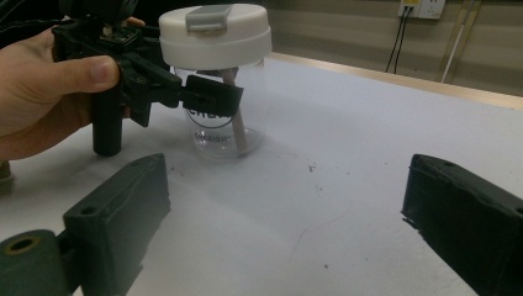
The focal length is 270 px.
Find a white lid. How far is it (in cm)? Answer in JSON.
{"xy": [231, 46], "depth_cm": 17.6}
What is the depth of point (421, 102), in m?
0.318
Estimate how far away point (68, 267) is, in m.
0.056
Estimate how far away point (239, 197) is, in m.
0.199
